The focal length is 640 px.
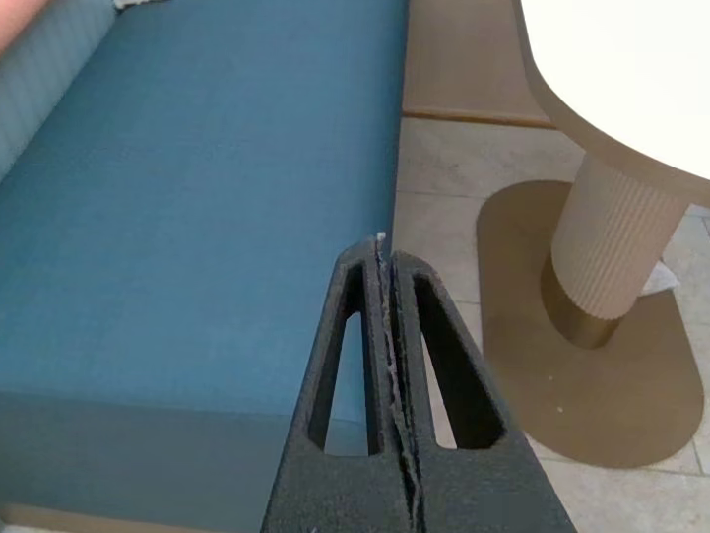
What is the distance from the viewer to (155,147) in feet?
2.713

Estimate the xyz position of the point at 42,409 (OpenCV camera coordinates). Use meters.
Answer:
(-0.293, 0.133, 0.578)

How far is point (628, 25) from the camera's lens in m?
0.523

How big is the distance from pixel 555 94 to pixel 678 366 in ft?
3.081

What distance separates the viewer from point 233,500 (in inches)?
28.18

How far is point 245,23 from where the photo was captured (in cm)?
108.9

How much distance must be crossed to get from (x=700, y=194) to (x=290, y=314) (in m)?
0.372

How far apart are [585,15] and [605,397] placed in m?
0.785

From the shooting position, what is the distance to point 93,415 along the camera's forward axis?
0.580 meters

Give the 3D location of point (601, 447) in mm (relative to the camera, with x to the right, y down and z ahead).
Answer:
(399, 298, 1070)

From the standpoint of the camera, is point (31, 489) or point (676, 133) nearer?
point (676, 133)

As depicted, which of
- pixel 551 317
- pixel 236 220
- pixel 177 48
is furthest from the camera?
pixel 551 317

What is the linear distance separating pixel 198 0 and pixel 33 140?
46.1cm

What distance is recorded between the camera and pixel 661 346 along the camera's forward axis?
1.230 metres

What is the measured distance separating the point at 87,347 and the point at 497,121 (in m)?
1.379

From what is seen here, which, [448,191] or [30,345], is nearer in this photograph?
[30,345]

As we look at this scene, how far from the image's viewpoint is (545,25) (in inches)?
20.21

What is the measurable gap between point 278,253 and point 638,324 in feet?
2.800

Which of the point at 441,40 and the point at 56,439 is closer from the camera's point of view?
the point at 56,439

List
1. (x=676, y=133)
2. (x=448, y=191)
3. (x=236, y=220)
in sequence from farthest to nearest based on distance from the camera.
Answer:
1. (x=448, y=191)
2. (x=236, y=220)
3. (x=676, y=133)

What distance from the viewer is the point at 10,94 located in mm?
812

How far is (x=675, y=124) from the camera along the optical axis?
41.9 centimetres

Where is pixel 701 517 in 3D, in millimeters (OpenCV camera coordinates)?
(536, 392, 1016)
